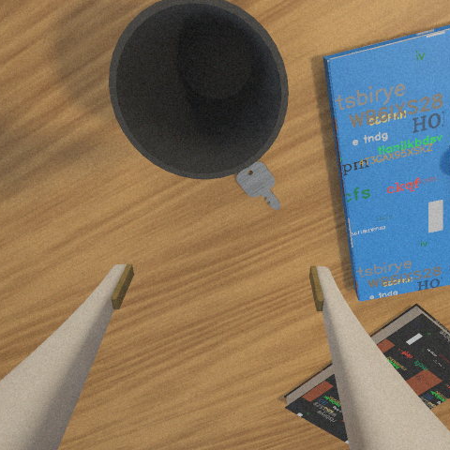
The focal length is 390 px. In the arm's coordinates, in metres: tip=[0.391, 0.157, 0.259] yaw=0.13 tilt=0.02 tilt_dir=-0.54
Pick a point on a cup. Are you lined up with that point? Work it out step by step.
Cup: at (198, 87)
Spot straight below the gripper: (233, 133)
Gap right in the image ≈ -0.023 m
Gap up in the image ≈ 0.032 m
Image right, in the arm's axes = (cos(yaw), sin(yaw)) = (cos(0.13), sin(0.13)) = (0.992, 0.130)
Image up, in the arm's axes = (-sin(yaw), cos(yaw)) = (-0.130, 0.992)
Move = gap right · image right + gap up · image up = -0.023 · (0.992, 0.130) + 0.032 · (-0.130, 0.992) = (-0.027, 0.029) m
Target = tip + move = (0.391, 0.157) + (-0.027, 0.029) = (0.364, 0.186) m
Distance to move = √((-0.027)² + 0.029²) = 0.040 m
Lined up (within 0.02 m)? 0.040 ≥ 0.02, so no
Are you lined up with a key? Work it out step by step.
Key: at (259, 183)
Spot straight below the gripper: (233, 133)
Gap right in the image ≈ 0.019 m
Gap up in the image ≈ -0.038 m
Image right, in the arm's axes = (cos(yaw), sin(yaw)) = (cos(0.13), sin(0.13)) = (0.992, 0.130)
Image up, in the arm's axes = (-sin(yaw), cos(yaw)) = (-0.130, 0.992)
Move = gap right · image right + gap up · image up = 0.019 · (0.992, 0.130) + (-0.038) · (-0.130, 0.992) = (0.024, -0.035) m
Target = tip + move = (0.391, 0.157) + (0.024, -0.035) = (0.415, 0.122) m
Distance to move = √(0.024² + (-0.035)²) = 0.042 m
Lined up (within 0.02 m)? 0.042 ≥ 0.02, so no
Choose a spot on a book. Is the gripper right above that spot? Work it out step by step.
Book: at (418, 139)
Spot straight below the gripper: (233, 133)
Gap right in the image ≈ 0.128 m
Gap up in the image ≈ 0.001 m
Image right, in the arm's axes = (cos(yaw), sin(yaw)) = (cos(0.13), sin(0.13)) = (0.992, 0.130)
Image up, in the arm's axes = (-sin(yaw), cos(yaw)) = (-0.130, 0.992)
Move = gap right · image right + gap up · image up = 0.128 · (0.992, 0.130) + 0.001 · (-0.130, 0.992) = (0.127, 0.018) m
Target = tip + move = (0.391, 0.157) + (0.127, 0.018) = (0.518, 0.175) m
Distance to move = √(0.127² + 0.018²) = 0.128 m
Lined up (within 0.02 m)? 0.128 ≥ 0.02, so no
